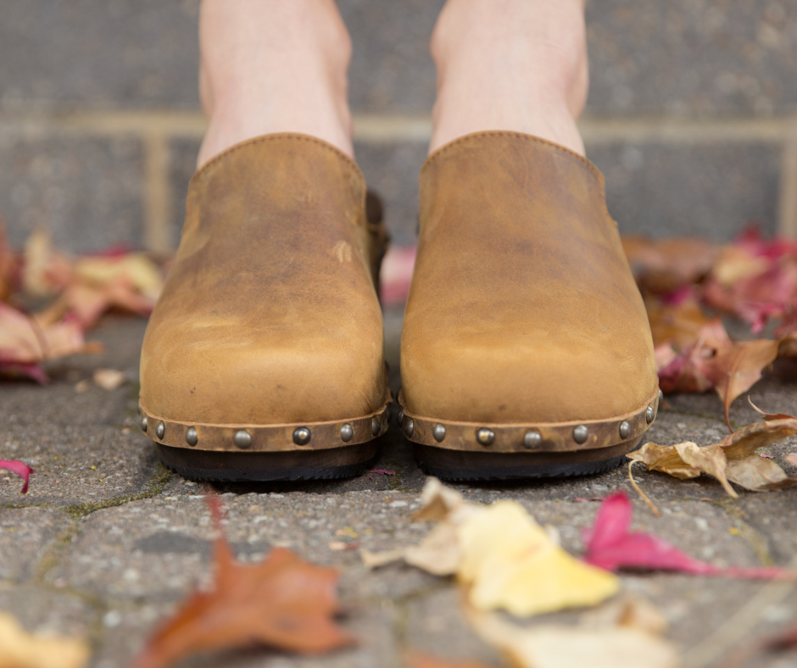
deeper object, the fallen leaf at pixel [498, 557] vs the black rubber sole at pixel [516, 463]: The black rubber sole
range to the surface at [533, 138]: 51.5 cm
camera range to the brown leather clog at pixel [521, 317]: 46.3 cm
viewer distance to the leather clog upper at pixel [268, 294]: 48.4 cm
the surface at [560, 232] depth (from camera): 49.9 cm
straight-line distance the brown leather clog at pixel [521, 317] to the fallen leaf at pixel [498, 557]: 12.5 cm
